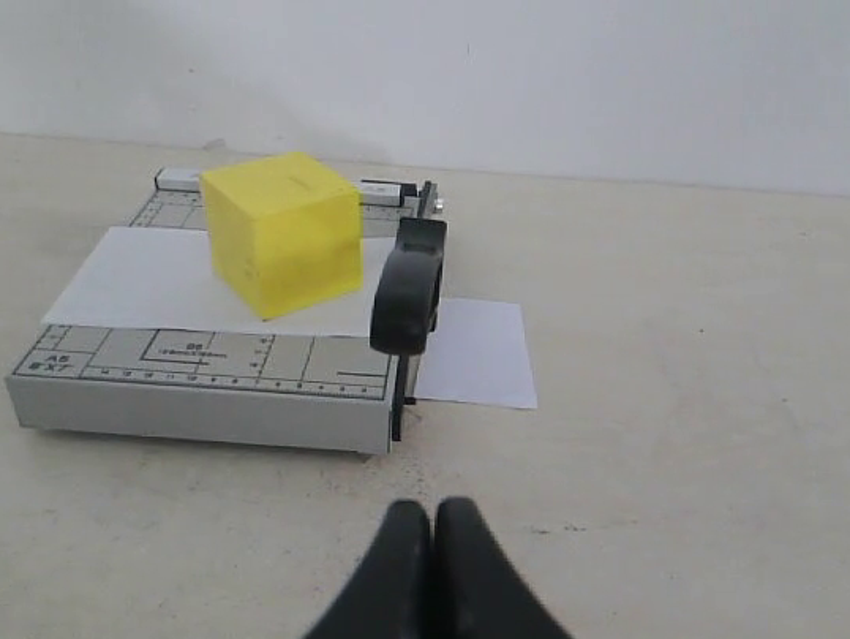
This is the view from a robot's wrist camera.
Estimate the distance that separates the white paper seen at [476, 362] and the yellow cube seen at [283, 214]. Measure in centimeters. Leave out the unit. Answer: 14.0
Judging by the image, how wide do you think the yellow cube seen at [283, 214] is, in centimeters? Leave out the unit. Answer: 8.1
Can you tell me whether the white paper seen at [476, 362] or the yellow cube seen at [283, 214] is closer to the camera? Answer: yellow cube
